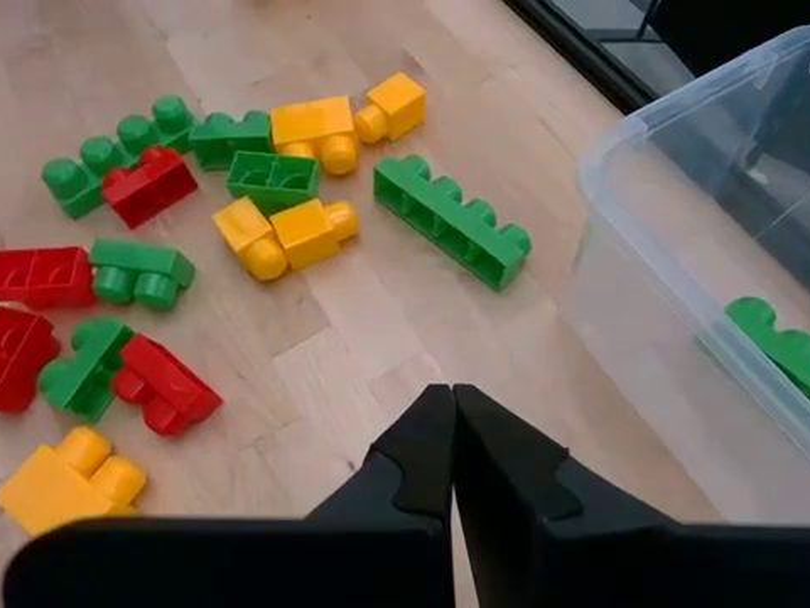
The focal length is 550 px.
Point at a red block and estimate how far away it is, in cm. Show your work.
Pixel: (157, 385)
Edges: (119, 354), (195, 421)
Size in the image = sqrt((195 - 119)^2 + (421 - 354)^2) = 101 px
Actual size: about 6.7 cm
Distance = focal length * actual size / size in the image = 550 * 6.7 / 101 = 36.5 cm
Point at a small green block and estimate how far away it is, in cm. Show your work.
Pixel: (75, 377)
Edges: (65, 410), (111, 318)
Size in the image = sqrt((111 - 65)^2 + (410 - 318)^2) = 103 px
Actual size: about 6.3 cm
Distance = focal length * actual size / size in the image = 550 * 6.3 / 103 = 33.6 cm
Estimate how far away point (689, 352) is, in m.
0.263
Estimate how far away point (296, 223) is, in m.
0.382
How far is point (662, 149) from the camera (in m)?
0.282
